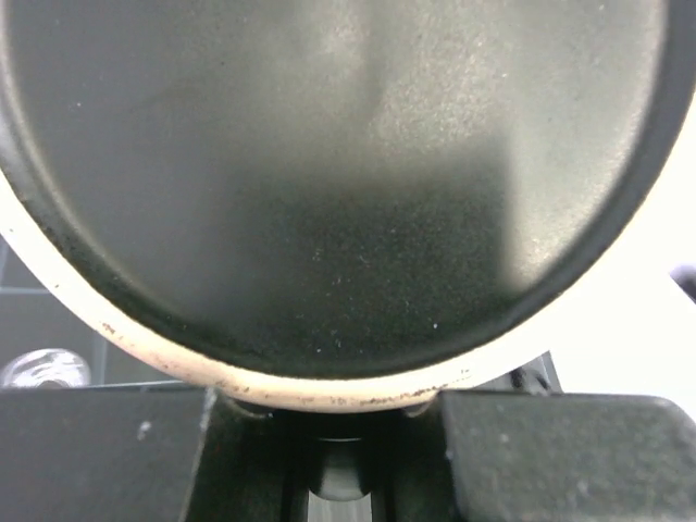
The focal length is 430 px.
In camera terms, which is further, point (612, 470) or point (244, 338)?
point (244, 338)

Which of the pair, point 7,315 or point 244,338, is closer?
point 244,338

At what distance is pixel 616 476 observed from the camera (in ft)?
0.101

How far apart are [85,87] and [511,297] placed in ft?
0.237

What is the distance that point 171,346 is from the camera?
0.064 meters

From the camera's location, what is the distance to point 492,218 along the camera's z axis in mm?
60

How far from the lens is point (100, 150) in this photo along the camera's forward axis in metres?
0.065

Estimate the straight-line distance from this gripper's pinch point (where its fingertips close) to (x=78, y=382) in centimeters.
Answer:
41.0

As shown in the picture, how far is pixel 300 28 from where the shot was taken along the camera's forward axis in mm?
59

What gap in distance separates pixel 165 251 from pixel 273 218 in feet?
0.055

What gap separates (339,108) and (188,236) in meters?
0.029

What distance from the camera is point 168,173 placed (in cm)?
6.3

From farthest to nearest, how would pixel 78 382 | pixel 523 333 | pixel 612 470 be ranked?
pixel 78 382
pixel 523 333
pixel 612 470

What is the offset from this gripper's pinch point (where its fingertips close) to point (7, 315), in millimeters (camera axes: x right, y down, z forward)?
(-354, 37, 291)

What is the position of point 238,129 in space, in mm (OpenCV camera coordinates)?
(-16, -19, 61)

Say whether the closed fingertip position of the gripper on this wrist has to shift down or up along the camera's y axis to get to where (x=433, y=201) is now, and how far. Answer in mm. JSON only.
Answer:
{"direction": "up", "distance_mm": 27}

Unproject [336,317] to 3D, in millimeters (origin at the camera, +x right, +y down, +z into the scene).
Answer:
(-2, 8, 63)

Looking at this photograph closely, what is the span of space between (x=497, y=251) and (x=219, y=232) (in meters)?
0.040

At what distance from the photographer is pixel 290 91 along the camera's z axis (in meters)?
0.060

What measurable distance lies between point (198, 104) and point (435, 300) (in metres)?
0.045

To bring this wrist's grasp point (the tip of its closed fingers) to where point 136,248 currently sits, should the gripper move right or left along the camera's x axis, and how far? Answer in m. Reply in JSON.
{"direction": "left", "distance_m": 0.028}

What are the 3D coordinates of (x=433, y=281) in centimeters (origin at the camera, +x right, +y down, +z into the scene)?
(1.2, 0.3, 6.2)

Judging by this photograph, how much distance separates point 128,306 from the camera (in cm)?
6.5

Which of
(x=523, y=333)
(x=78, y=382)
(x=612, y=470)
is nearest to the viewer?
(x=612, y=470)

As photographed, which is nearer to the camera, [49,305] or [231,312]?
[231,312]

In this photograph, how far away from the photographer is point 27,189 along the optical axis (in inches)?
2.60
